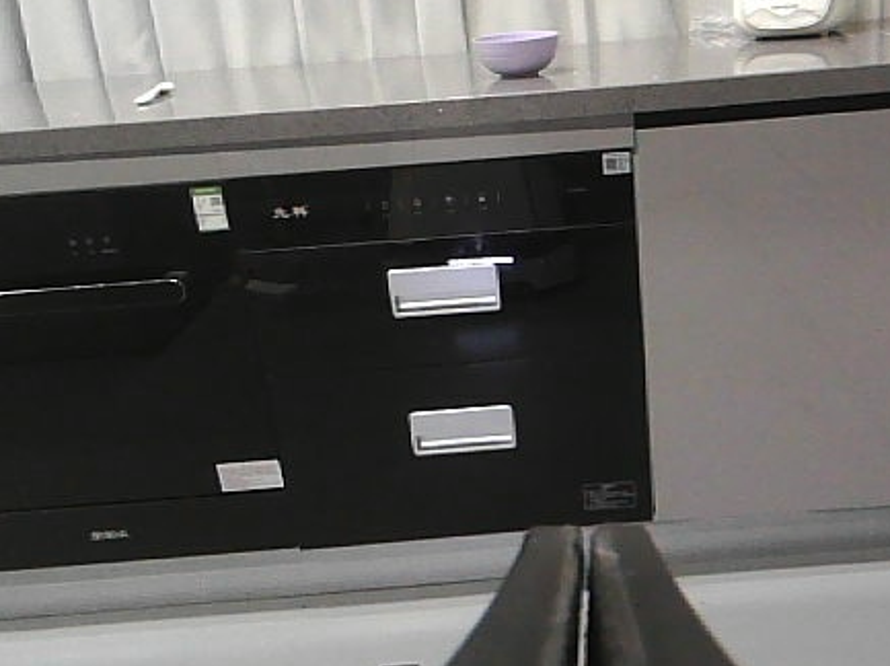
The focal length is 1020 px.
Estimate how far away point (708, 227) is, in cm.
147.5
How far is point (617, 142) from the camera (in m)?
1.429
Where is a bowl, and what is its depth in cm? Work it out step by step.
Position in the image: (514, 54)
Edges: (477, 53), (553, 53)
Span in the image = 553 - 477 = 76 px
Real span: about 11.2 cm
Distance from the camera = focal length * real span / span in the image = 1020 * 11.2 / 76 = 150.3 cm
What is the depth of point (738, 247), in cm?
148.6
